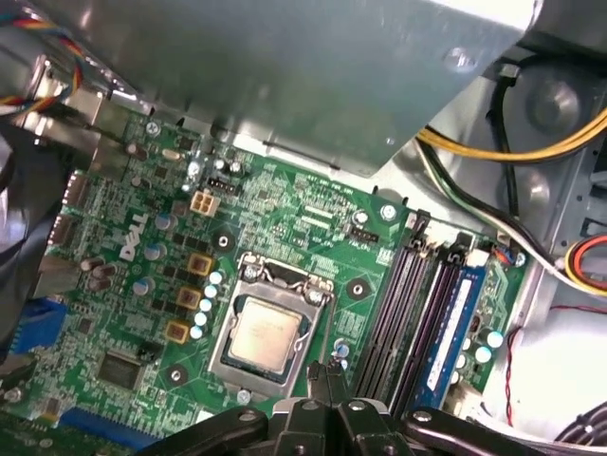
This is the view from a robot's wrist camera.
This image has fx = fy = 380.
Operator: Does the cpu at pixel [265, 334] sit beyond the 0.09 m mark from the camera? Reply YES or NO.
Robot: YES.
Operator: Could you estimate how far the spot at pixel [244, 132] is from the camera in m? Round it.
Robot: About 0.20 m.
Operator: The green motherboard at pixel [313, 205] — depth in m? Round it.
Robot: About 0.20 m.
Operator: Estimate the distance between the camera and the spot at pixel [541, 380]. (in m) Round it.
Robot: About 0.21 m.
Operator: Depth estimate for the spot at pixel [213, 260], please. (in m) Round it.
Robot: About 0.20 m.
